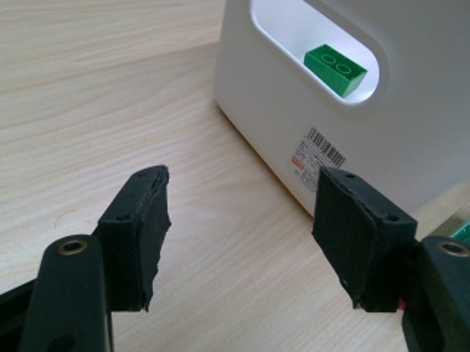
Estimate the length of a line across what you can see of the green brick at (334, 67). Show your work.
Actual size ≈ 5.0 cm
Edges: (313, 49), (355, 85)
Size in pixels = √((355 − 313)² + (85 − 49)²) = 55 px
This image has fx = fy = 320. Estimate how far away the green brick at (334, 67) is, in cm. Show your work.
Depth = focal length × actual size ÷ size in pixels = 320 × 5.0 ÷ 55 = 29.1 cm
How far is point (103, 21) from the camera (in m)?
0.307
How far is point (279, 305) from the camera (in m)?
0.171
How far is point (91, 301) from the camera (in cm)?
5.4
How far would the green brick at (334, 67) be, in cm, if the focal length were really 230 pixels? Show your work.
Depth = focal length × actual size ÷ size in pixels = 230 × 5.0 ÷ 55 = 20.9 cm
